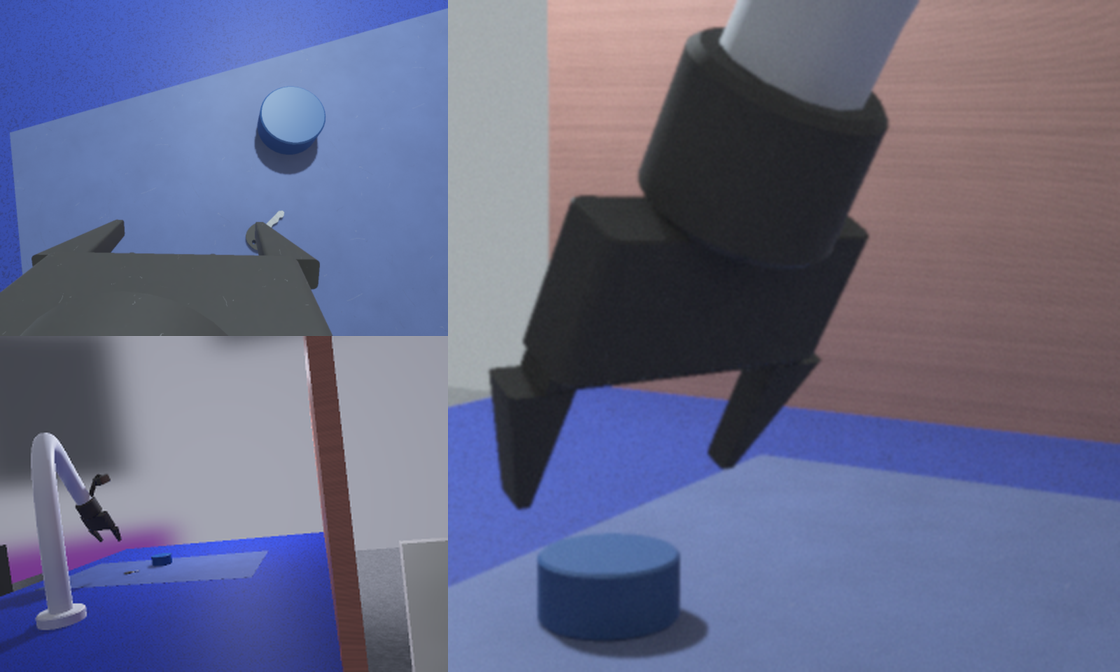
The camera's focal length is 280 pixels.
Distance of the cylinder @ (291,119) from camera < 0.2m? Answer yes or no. No
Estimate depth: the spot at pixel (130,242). It's about 0.267m away.
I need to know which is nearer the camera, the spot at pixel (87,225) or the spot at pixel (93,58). The spot at pixel (87,225), by the look of it.
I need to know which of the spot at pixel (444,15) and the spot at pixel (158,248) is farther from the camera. The spot at pixel (444,15), I'd say.
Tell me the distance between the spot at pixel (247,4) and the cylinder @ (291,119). Around 0.190m.
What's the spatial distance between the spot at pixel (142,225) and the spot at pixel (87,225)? That's roughly 0.055m.
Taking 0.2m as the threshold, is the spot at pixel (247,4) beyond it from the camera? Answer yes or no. Yes
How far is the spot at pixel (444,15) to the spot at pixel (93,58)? roughly 0.438m
